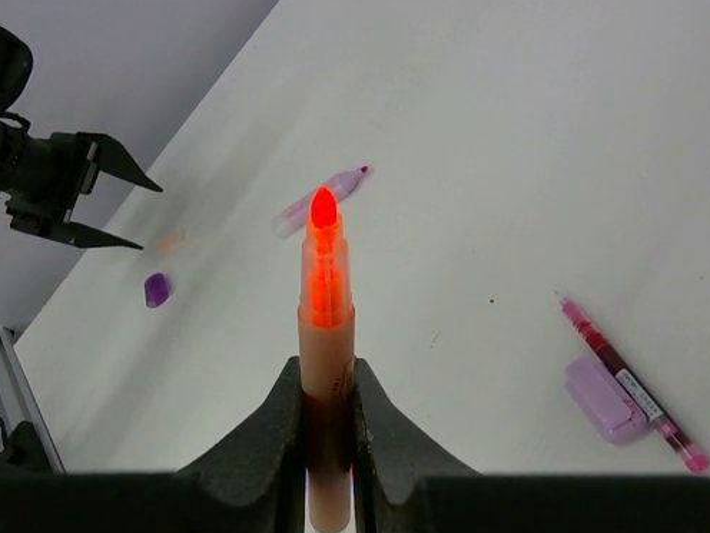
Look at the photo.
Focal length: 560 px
### pixel (92, 215) further from lens than pixel (587, 321)
yes

### am i right that pixel (15, 72) is further from camera than pixel (156, 245)
no

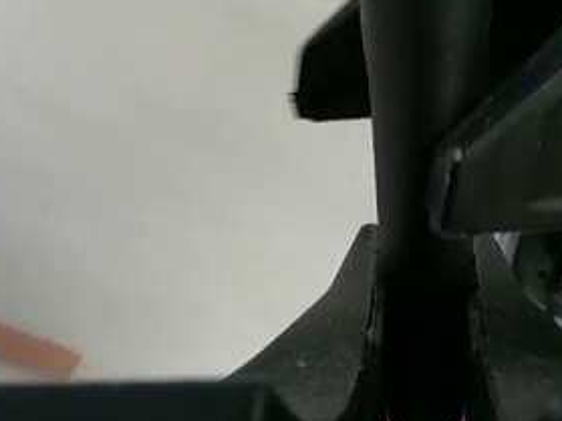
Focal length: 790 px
### pixel (144, 258) further from lens than pixel (514, 220)
yes

### am i right that pixel (411, 144) is further from camera than pixel (146, 405)
yes

